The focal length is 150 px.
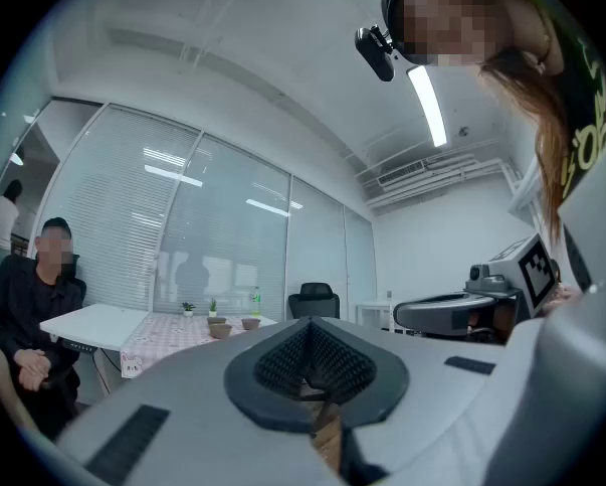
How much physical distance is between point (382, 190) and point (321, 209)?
2.13m

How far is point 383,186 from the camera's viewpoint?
2.76 metres

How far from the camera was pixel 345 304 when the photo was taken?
2.09 meters

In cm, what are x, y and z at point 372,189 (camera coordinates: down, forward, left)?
(-133.7, 343.8, -173.6)

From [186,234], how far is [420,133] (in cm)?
370.9

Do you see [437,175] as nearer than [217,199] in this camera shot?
No

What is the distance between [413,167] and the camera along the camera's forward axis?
231.1 centimetres

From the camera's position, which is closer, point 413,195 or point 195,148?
point 195,148

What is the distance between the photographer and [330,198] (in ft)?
7.64

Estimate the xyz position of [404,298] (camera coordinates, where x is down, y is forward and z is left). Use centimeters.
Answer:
(108.3, 247.7, -193.9)

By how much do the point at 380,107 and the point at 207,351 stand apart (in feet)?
9.80

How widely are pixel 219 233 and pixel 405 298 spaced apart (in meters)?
3.17

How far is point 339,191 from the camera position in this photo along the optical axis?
2.55 m

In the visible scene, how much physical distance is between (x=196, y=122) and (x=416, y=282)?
13.122 ft

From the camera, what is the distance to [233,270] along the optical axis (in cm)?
120.0

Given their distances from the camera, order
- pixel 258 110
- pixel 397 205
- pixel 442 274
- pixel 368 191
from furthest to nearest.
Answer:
pixel 368 191 → pixel 397 205 → pixel 442 274 → pixel 258 110

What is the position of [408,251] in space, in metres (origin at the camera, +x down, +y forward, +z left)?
(0.177, 2.667, -2.131)

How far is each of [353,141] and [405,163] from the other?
1.36m

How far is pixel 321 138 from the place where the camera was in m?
2.52

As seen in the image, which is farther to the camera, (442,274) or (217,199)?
(442,274)

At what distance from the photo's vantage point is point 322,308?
143.1cm

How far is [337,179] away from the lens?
259.0 cm

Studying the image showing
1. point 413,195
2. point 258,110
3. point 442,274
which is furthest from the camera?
point 413,195
